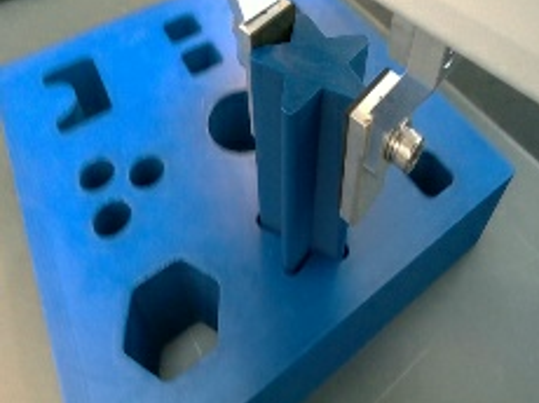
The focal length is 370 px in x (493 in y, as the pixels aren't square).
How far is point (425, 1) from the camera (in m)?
0.077
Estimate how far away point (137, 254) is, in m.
0.170
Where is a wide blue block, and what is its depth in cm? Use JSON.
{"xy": [141, 228], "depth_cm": 17.6}
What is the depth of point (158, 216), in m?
0.179
